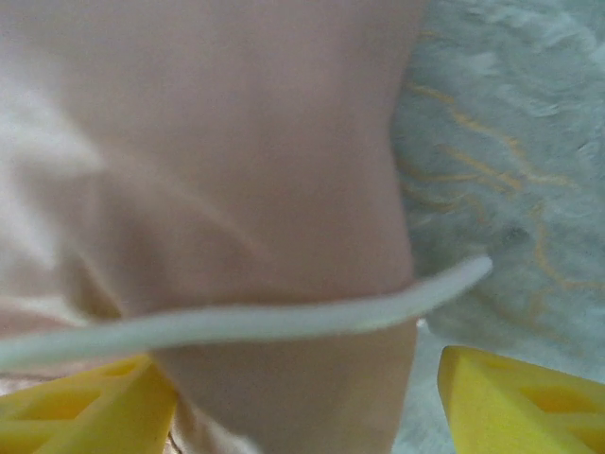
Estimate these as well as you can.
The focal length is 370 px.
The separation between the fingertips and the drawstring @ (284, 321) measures 1.6 centimeters.
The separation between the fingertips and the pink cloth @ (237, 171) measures 5.2 centimeters.
